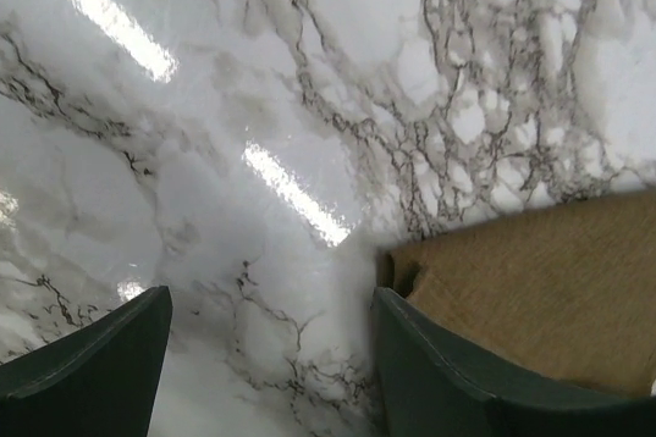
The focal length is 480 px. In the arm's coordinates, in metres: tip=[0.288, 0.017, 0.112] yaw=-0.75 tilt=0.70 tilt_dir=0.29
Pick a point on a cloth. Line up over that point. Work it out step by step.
Cloth: pixel (564, 288)
Where the gripper would land: (204, 231)
Gap right in the picture: about 0.239 m
Gap up in the picture: about -0.063 m
Picture right, in the arm's axes = (cos(yaw), sin(yaw)) = (cos(-0.75), sin(-0.75)) = (0.732, -0.682)
Picture up, in the arm's axes = (-sin(yaw), cos(yaw)) = (0.682, 0.732)
Move = gap right * picture right + gap up * picture up = 0.239 * (0.732, -0.682) + (-0.063) * (0.682, 0.732) = (0.132, -0.209) m
Goal = tip + move = (0.288, 0.017) + (0.132, -0.209) = (0.420, -0.192) m
Length of the move = sqrt(0.132^2 + (-0.209)^2) = 0.247 m
Already lined up (within 0.02 m)? 0.247 >= 0.02, so no
